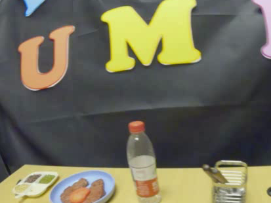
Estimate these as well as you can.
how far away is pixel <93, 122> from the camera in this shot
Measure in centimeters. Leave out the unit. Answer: 88.5
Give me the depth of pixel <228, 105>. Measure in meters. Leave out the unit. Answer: 0.710
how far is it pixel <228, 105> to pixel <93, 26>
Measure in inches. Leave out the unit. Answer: 26.6
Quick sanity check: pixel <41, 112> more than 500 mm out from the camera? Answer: Yes
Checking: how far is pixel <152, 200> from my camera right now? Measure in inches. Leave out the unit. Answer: 18.5
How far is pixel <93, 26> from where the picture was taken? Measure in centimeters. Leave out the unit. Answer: 85.3
